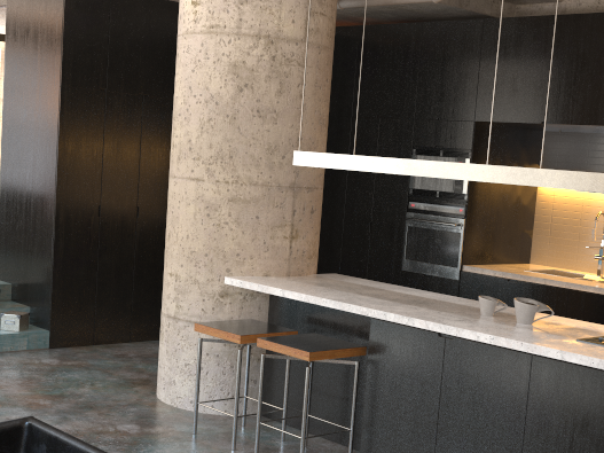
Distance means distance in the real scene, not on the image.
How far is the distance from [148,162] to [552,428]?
17.2 ft

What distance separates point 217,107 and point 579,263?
3911 mm

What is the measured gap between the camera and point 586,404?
460 cm

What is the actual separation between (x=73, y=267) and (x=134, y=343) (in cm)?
92

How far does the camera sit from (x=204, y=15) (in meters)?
6.73

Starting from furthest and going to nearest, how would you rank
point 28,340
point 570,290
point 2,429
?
point 28,340
point 570,290
point 2,429

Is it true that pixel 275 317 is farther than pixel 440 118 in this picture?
No

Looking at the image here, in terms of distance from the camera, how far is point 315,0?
6.78m

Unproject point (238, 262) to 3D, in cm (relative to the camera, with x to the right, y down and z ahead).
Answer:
(-41, 24, 672)

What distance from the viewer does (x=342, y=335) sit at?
6271 mm

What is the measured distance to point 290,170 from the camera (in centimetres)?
677

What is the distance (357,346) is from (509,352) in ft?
3.72

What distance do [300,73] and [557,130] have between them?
3114 mm

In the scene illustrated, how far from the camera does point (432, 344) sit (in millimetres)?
5287

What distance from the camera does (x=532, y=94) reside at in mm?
8133

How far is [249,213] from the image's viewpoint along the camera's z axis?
6702 millimetres

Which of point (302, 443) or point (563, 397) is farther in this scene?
point (302, 443)

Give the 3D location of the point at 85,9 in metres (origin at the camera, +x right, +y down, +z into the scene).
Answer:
(-1.76, -1.76, 8.52)

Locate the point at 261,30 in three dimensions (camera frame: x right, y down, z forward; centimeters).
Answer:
(-25, -125, 663)

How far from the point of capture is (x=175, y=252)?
22.7ft

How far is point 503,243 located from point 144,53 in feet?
11.7

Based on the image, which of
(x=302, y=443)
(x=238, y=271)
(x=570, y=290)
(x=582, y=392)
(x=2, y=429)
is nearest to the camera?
(x=2, y=429)
